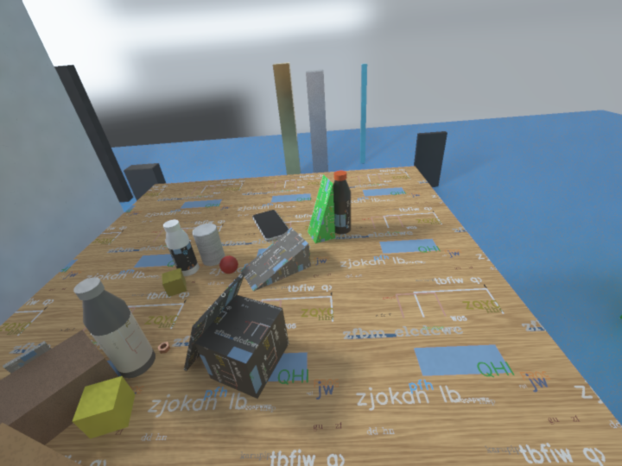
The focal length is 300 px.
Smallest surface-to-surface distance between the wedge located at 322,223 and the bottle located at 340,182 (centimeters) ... 0.8
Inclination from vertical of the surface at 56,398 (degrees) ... 1
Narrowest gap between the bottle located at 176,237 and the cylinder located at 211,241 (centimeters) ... 1.0
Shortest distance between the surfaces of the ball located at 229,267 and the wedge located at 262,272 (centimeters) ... 0.9
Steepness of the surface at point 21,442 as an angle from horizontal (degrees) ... 72
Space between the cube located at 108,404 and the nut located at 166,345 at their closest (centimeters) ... 6.7
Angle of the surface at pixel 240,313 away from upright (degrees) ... 90
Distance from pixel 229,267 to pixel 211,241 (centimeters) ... 7.3
